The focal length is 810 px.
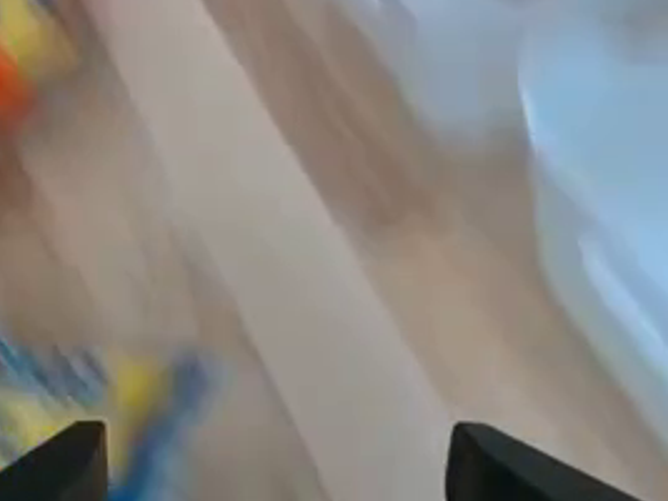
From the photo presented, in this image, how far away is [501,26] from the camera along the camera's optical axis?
31.5 cm

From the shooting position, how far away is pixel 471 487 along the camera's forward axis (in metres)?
0.099

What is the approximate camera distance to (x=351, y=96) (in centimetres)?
31.3

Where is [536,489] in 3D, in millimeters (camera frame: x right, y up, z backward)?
(21, -25, -85)

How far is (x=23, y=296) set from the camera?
0.963 ft

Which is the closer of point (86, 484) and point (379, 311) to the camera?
point (86, 484)

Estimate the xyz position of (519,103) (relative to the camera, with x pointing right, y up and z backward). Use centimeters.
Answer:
(6.2, 5.0, -29.8)

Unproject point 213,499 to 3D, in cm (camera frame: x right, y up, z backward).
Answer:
(-3.8, -7.9, -24.8)

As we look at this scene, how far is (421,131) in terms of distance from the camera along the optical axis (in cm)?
30.1

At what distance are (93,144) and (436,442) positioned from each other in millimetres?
180

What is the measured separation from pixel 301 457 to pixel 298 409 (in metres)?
0.016

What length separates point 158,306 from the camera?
0.930 ft

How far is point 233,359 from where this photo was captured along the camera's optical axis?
269 mm

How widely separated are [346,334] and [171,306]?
64mm

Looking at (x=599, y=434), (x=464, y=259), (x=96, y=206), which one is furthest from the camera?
(x=96, y=206)

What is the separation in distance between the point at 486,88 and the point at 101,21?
0.170 metres

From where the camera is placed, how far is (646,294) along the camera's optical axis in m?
0.257

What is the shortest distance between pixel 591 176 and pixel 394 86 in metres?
0.078

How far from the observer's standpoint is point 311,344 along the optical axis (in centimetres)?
26.8

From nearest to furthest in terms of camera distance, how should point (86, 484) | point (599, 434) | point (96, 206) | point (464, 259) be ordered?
point (86, 484), point (599, 434), point (464, 259), point (96, 206)

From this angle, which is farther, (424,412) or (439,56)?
(439,56)

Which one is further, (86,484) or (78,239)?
(78,239)

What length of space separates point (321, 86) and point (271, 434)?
137mm
